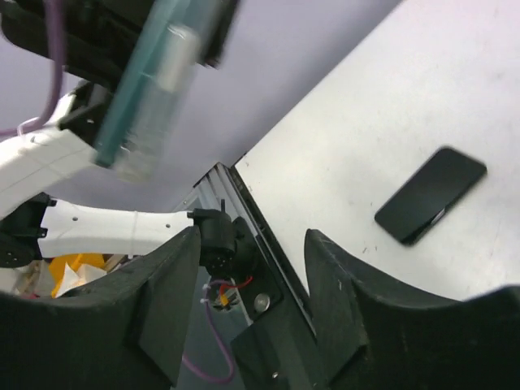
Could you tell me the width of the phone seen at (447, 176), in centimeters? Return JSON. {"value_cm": 6.8}
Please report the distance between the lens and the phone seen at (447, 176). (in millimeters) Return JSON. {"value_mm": 428}
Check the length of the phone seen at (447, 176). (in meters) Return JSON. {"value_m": 0.145}
